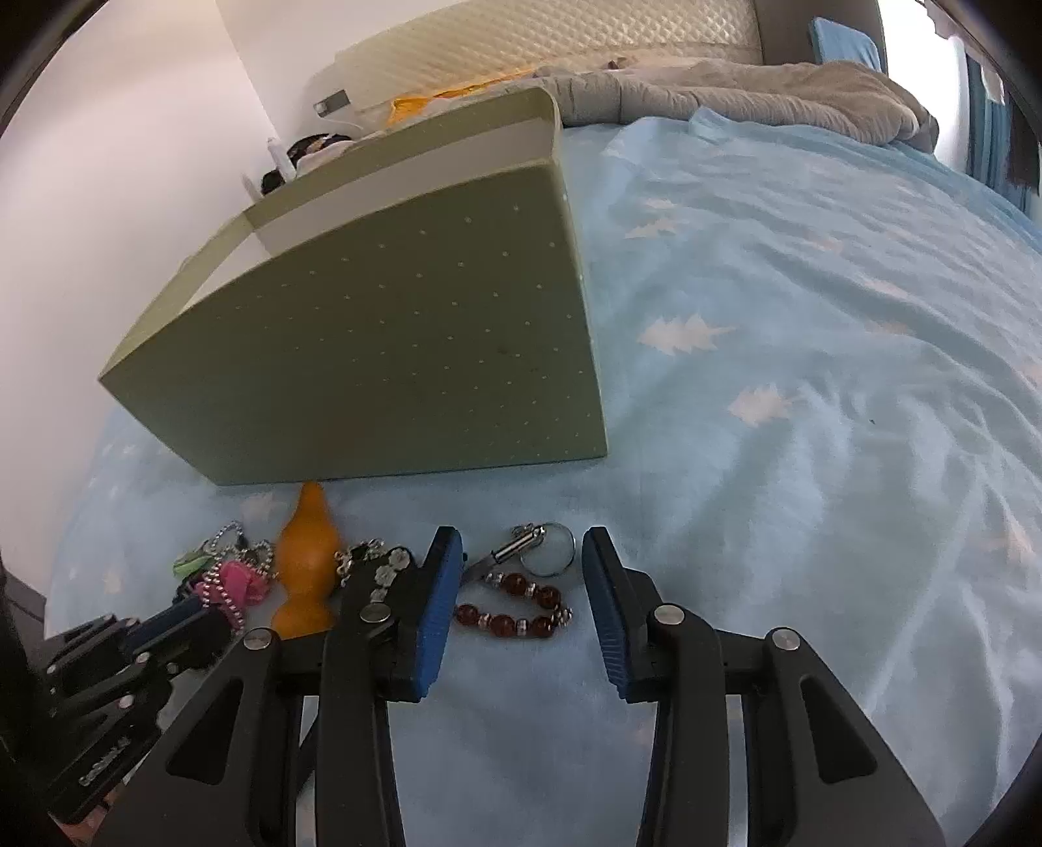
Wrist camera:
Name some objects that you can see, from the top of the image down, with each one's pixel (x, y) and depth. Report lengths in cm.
orange cloth: [402, 107], 109.7 cm
green box: [411, 301], 9.0 cm
orange gourd: [305, 548], 12.7 cm
red bead bracelet: [548, 597], 11.6 cm

